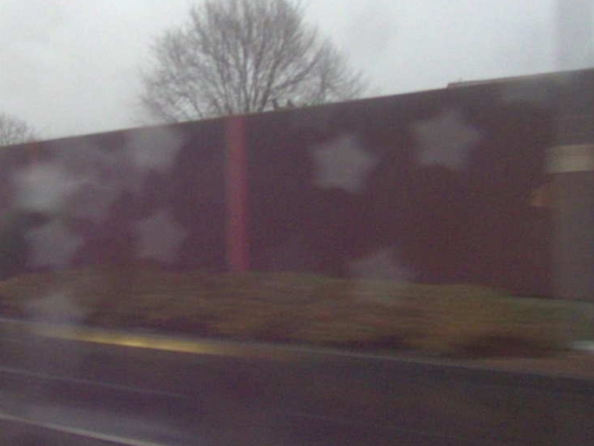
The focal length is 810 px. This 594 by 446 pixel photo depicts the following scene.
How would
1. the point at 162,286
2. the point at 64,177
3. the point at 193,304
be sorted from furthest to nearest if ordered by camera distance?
the point at 64,177 > the point at 162,286 > the point at 193,304

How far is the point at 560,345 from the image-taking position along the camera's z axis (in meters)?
8.64

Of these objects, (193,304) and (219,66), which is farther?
(219,66)

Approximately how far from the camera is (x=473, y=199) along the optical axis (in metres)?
11.3

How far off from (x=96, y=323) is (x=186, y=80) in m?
36.3

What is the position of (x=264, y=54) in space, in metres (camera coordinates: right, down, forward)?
(-1.74, -8.44, 42.77)

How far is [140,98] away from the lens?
4338cm

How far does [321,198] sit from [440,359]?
4.41m

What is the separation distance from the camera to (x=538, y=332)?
28.1 ft

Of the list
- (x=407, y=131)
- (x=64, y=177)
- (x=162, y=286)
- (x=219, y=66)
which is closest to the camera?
(x=162, y=286)

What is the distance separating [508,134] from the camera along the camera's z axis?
11.0 metres

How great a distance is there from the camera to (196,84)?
4602cm

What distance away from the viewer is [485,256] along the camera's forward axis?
1126cm

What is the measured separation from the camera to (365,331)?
9.19m

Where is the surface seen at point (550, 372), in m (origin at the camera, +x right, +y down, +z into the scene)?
(2.28, 1.36, 8.41)

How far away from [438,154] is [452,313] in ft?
9.73

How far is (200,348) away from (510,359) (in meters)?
3.25

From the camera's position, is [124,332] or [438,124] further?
[438,124]

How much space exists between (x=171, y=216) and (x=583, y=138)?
688 centimetres

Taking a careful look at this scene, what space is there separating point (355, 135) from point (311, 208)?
1.32 meters

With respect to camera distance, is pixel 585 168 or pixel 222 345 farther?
pixel 585 168

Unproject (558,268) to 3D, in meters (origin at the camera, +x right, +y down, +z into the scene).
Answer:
(3.00, 0.52, 10.72)

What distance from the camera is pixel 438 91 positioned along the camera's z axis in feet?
37.8
